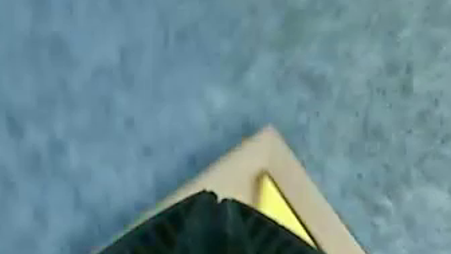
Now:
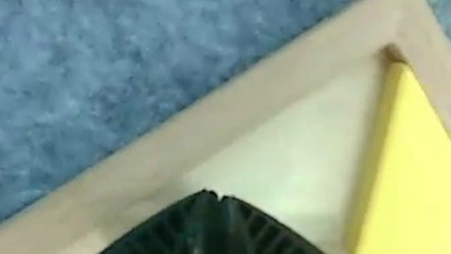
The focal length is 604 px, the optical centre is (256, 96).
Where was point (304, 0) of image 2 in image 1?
[198, 158]
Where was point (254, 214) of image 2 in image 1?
on the gripper
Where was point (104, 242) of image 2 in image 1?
out of view
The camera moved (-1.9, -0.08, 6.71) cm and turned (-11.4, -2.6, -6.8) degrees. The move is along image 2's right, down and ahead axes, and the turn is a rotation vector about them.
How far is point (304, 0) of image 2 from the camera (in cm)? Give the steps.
Same point in image 1: (198, 158)
Lens distortion: small
Without the rotation = (198, 158) rotated by (11.4, 2.6, 6.8) degrees = (226, 32)
Shift in x = 226 − 304 = -78 px
Pixels from centre = 226 − 256 = -30 px
Depth = (focal length × move right − pixels from centre × move ahead) / shift = (604 × (-1.9) − (-30) × 6.71) / (-78) = (-1147.6 − (-201.3)) / (-78) = -946.3 / (-78) = 12.1 cm
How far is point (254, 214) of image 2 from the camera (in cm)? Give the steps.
Same point in image 1: it moves with the camera, so can't triangulate
Depth by eye ≈ 11.3 cm
